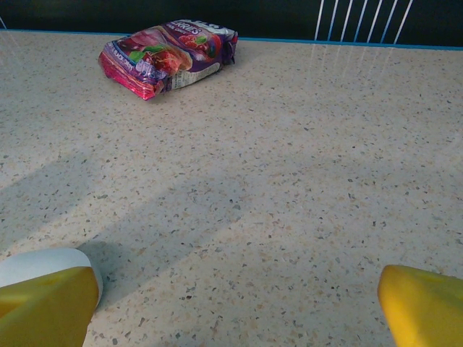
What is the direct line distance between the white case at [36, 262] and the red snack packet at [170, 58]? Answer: Around 20.9 centimetres
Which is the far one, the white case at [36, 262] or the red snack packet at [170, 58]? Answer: The red snack packet
